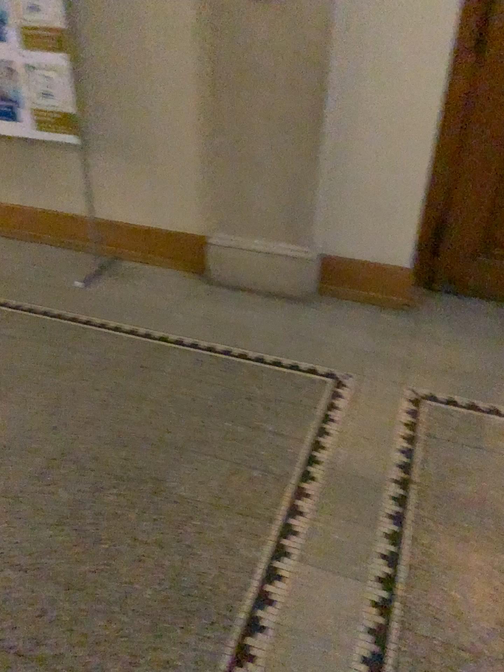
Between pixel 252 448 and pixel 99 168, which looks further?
pixel 99 168

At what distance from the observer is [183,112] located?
293cm

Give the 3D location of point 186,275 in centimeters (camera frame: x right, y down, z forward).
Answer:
(-38, -32, 330)

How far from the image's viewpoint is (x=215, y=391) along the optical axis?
2.32 metres

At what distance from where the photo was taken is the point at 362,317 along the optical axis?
2900mm

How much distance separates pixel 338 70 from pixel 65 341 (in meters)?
1.78

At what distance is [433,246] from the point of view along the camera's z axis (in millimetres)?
3086

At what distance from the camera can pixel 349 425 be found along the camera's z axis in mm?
2148

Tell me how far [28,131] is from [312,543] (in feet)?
8.42

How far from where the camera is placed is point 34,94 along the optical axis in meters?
2.88

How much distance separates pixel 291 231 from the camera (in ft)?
9.57

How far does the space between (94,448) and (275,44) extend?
1.91m

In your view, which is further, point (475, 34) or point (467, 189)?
point (467, 189)

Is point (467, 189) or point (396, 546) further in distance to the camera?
point (467, 189)

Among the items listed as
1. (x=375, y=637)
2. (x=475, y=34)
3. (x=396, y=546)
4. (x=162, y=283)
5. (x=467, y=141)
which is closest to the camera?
(x=375, y=637)

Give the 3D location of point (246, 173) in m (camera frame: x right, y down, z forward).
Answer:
(-0.02, -0.80, 2.85)

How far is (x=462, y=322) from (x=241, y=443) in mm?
1491

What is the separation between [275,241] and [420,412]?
1220 millimetres

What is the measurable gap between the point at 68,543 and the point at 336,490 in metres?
0.86

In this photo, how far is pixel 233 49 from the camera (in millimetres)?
2596

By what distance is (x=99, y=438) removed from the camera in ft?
6.74

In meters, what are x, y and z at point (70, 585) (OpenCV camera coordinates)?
(-0.50, 0.71, 1.53)

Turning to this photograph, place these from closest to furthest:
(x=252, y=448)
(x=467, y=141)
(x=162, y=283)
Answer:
(x=252, y=448), (x=467, y=141), (x=162, y=283)
